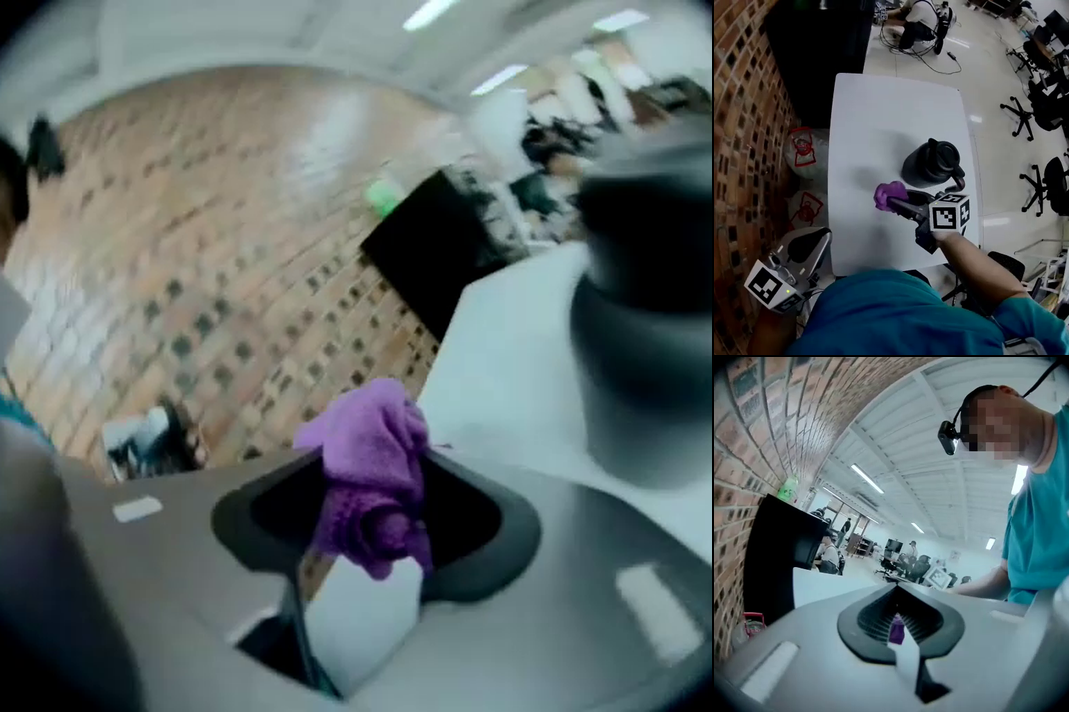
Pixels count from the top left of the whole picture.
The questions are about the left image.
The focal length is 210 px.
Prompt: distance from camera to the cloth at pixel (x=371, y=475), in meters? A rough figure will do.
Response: 0.09 meters

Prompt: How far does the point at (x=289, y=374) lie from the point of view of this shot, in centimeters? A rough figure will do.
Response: 56 centimeters

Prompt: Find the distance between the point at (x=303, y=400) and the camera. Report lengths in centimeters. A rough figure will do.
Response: 56 centimeters

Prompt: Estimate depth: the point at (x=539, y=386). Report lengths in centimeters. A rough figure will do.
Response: 20 centimeters

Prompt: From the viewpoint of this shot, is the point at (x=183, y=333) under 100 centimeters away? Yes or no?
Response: Yes

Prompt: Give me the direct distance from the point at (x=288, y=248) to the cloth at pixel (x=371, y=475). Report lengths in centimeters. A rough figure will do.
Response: 67 centimeters

